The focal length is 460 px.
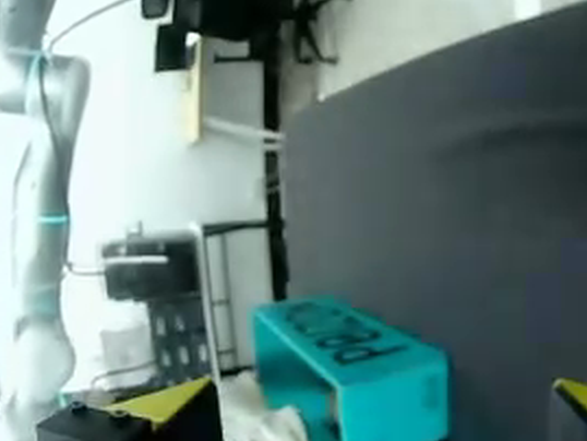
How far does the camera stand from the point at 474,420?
507 millimetres

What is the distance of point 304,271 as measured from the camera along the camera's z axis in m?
1.019

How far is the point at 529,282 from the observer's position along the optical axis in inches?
16.34

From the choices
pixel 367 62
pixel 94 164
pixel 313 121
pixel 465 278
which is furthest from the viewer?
pixel 94 164

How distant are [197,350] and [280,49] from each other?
218.9 cm

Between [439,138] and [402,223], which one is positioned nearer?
[439,138]

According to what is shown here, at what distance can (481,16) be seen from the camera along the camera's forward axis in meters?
1.407

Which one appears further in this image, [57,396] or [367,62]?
[367,62]

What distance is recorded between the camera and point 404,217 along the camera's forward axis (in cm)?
62.4

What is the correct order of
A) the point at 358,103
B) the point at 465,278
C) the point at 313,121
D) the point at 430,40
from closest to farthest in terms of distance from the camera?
the point at 465,278 → the point at 358,103 → the point at 313,121 → the point at 430,40

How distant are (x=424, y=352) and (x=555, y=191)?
292mm

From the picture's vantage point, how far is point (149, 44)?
3031 mm

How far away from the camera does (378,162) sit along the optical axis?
26.86 inches

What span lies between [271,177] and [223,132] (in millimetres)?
506

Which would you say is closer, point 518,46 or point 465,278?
point 518,46

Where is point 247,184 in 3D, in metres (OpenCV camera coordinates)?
(-0.341, -0.261, 3.378)

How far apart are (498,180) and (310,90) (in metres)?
2.510

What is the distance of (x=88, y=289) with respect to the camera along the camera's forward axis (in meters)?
3.014

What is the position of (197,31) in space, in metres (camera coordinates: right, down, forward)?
(-0.525, -0.950, 2.197)

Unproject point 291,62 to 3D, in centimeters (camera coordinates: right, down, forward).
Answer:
(-4.4, -111.0, 312.9)

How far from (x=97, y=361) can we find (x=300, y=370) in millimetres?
2693

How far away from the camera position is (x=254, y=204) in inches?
134.10

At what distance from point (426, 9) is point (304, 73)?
130.6 cm
